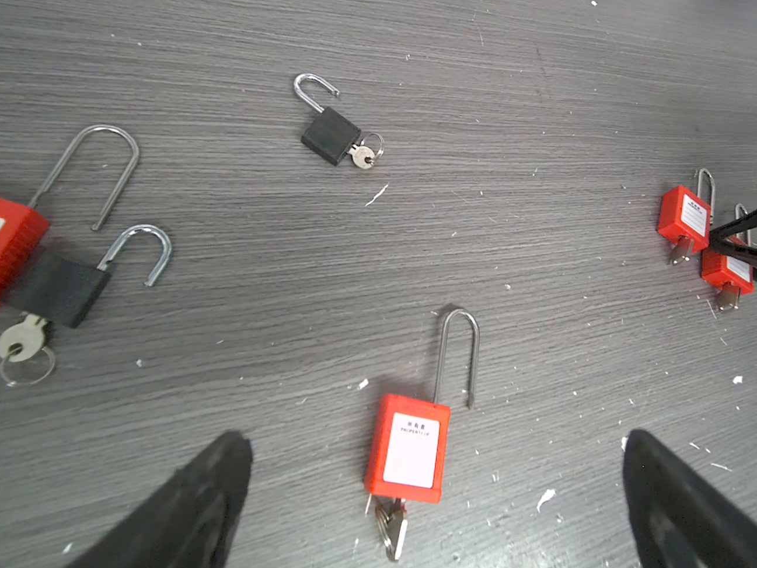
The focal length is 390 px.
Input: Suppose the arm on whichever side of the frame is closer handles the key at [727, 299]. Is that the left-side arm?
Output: No.
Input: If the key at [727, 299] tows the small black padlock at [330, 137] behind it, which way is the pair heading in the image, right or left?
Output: Right.
